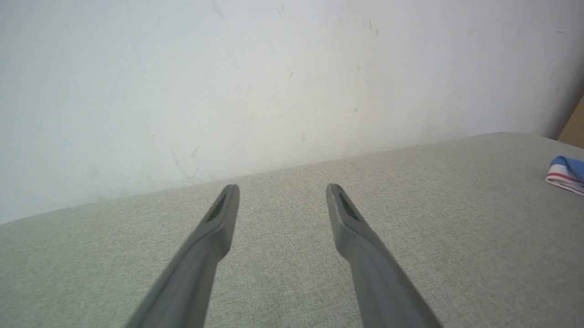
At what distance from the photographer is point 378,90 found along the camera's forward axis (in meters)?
0.510

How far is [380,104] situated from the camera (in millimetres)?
528

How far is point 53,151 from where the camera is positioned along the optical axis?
0.368m

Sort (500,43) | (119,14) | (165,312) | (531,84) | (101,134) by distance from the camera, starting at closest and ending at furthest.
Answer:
(165,312), (119,14), (101,134), (500,43), (531,84)

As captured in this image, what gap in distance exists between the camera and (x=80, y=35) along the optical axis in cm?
30.8

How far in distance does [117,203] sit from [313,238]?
0.284 m

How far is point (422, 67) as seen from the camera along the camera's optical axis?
517 mm

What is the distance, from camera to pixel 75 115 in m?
0.354

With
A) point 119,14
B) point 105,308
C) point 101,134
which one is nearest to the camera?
point 105,308

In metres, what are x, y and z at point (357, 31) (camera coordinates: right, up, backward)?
(0.130, 0.244, -0.430)

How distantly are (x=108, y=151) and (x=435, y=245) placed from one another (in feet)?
1.656

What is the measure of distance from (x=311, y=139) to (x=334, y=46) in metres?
0.195

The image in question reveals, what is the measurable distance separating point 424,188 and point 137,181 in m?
0.494

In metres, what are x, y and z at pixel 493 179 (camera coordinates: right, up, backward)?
(0.260, -0.028, -0.278)

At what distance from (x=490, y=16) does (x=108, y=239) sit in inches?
33.40

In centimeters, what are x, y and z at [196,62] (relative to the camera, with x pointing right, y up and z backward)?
(-15.5, 15.8, -37.2)

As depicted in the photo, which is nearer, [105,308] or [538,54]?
[105,308]

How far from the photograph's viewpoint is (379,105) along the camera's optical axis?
52.9 centimetres

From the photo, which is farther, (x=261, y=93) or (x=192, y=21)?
(x=261, y=93)

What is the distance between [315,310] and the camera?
0.157m

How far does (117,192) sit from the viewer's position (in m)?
0.438

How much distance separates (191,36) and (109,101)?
17.2cm

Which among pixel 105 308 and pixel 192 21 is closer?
pixel 105 308
